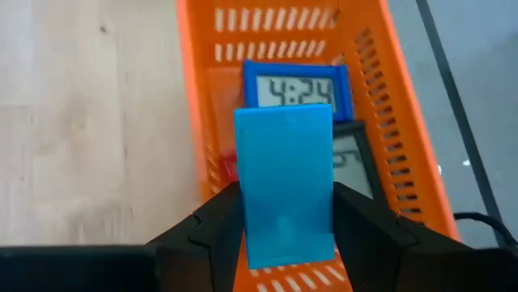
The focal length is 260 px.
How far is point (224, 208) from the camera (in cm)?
7.9
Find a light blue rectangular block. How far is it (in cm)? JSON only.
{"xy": [285, 178], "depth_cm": 9.4}
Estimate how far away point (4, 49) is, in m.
0.154
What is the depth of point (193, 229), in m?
0.066
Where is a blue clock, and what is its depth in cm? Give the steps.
Location: (297, 85)
Edges: (242, 89), (350, 93)
Span in pixels = sqrt((350 - 242)^2 + (93 - 89)^2) = 108 px
Physical span ≈ 6.3 cm
Depth = focal length * physical span / span in pixels = 260 * 6.3 / 108 = 15.2 cm
